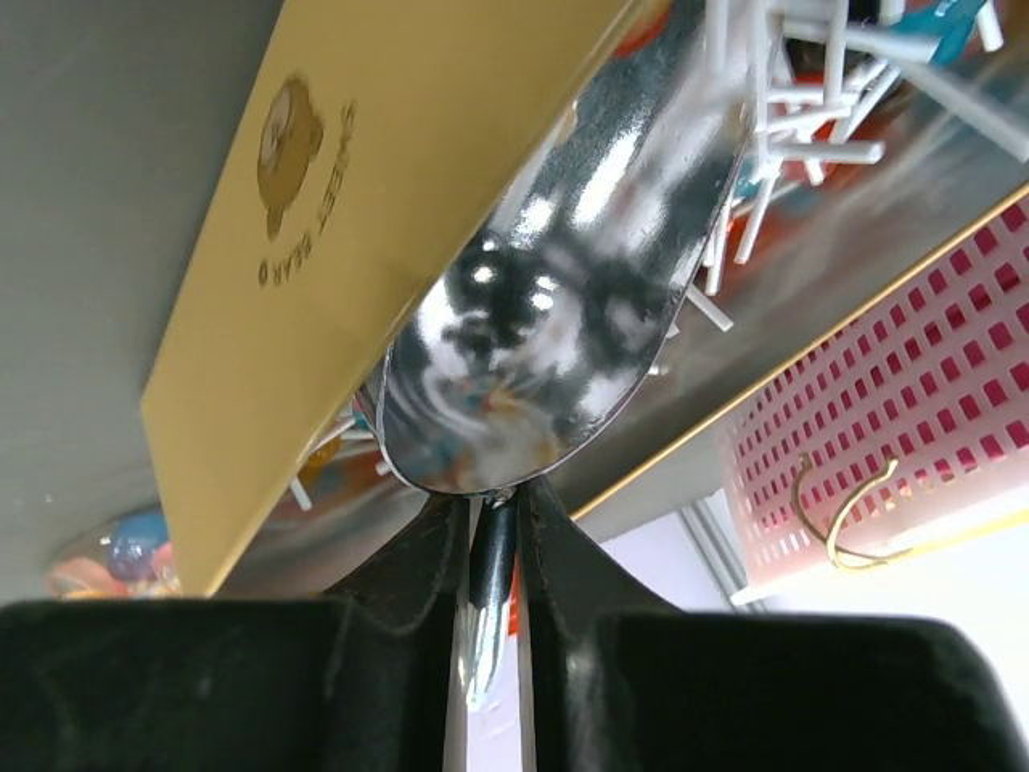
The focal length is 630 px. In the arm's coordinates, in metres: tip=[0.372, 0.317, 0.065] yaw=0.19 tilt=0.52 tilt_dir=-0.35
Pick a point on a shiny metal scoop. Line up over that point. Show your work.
Shiny metal scoop: pixel (537, 333)
Spot straight below the gripper: (422, 321)
Offset right in the image ≈ 0.013 m
Offset up in the image ≈ 0.040 m
Image right, in the arm's axes = (cos(yaw), sin(yaw)) = (cos(0.19), sin(0.19)) = (0.982, 0.189)
Image up, in the arm's axes = (-sin(yaw), cos(yaw)) = (-0.189, 0.982)
Move = offset right * image right + offset up * image up = 0.013 * (0.982, 0.189) + 0.040 * (-0.189, 0.982) = (0.005, 0.042) m
Goal = tip + move = (0.372, 0.317) + (0.005, 0.042) = (0.377, 0.359) m
Length of the move = sqrt(0.005^2 + 0.042^2) = 0.042 m
Lined up before the move (within 0.02 m)? 0.042 >= 0.02, so no
